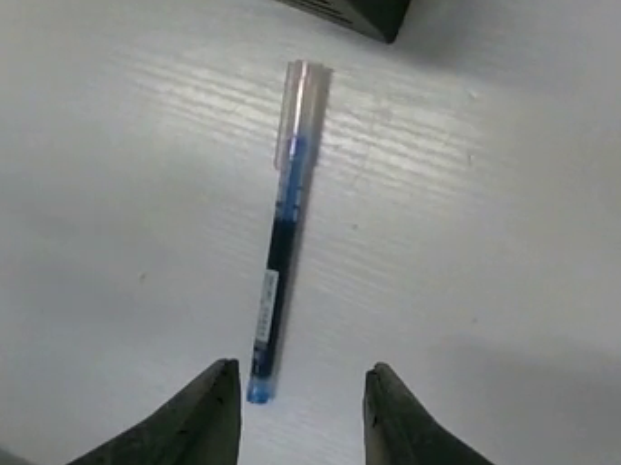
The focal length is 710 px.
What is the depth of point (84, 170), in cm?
32.2
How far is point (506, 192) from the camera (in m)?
0.27
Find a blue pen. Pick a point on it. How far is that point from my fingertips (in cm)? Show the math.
Where the fingertips would meet: pixel (299, 379), depth ≈ 14.9 cm
Blue pen: pixel (305, 94), depth ≈ 28.7 cm
Forward = object depth - fingertip depth = 28.7 - 14.9 = 13.8 cm
Right of the fingertips ≈ -0.3 cm
Down from the fingertips ≈ -9.7 cm
Distance = √(forward² + right² + down²) = √(13.8² + (-0.3)² + (-9.7)²) = 16.9 cm
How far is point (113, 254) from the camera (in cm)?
32.2
